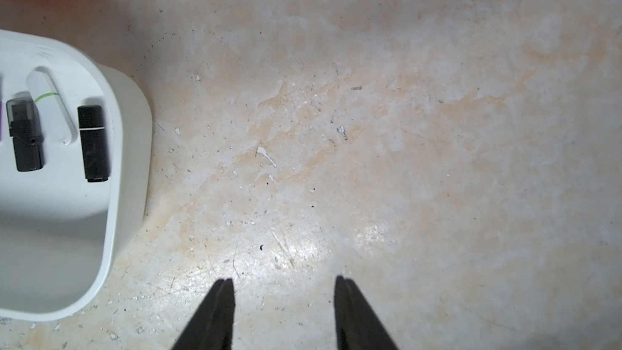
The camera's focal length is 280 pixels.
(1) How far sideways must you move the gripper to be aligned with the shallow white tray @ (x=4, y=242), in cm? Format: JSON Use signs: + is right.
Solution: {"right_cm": -21.4}
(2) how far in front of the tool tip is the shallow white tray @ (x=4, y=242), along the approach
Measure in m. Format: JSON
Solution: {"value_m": 0.101}
